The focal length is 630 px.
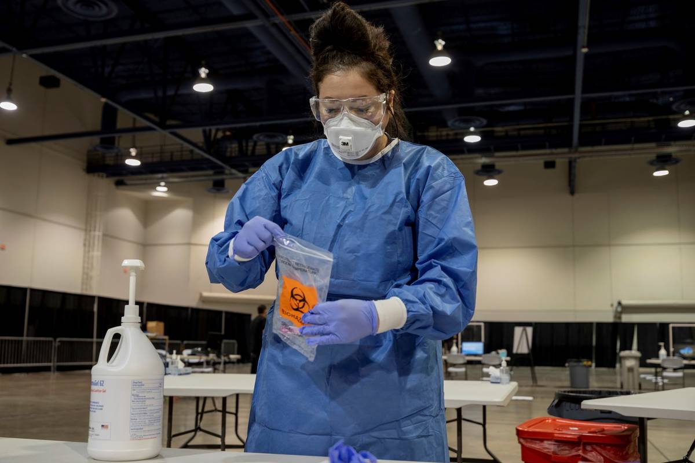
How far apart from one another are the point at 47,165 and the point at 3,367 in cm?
654

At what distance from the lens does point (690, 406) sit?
273 cm

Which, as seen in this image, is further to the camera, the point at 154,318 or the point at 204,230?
the point at 204,230

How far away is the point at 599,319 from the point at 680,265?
9.30 feet

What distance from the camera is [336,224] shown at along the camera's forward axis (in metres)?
1.38

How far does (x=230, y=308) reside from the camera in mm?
21938

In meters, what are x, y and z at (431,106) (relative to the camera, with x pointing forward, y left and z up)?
(13.52, -1.80, 2.67)

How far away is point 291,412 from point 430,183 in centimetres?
57

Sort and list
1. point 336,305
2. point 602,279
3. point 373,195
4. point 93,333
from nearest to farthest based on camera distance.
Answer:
1. point 336,305
2. point 373,195
3. point 93,333
4. point 602,279

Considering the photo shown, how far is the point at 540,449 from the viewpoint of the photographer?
3.31 meters

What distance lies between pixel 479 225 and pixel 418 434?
1986cm

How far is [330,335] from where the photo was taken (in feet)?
3.81

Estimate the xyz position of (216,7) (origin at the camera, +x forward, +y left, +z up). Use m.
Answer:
(13.55, 2.80, 4.78)

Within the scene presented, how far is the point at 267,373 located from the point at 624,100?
60.0 ft

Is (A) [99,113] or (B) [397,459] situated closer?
(B) [397,459]

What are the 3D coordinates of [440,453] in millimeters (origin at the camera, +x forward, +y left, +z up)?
(1367, -200, -479)

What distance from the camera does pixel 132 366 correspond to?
1.12 meters

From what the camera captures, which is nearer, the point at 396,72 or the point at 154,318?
the point at 396,72

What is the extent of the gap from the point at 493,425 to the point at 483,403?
4.37 metres

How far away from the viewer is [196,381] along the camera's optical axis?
12.8 feet

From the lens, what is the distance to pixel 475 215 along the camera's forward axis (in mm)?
20922

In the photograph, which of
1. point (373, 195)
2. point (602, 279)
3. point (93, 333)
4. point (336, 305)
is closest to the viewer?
point (336, 305)

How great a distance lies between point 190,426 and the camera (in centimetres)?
681
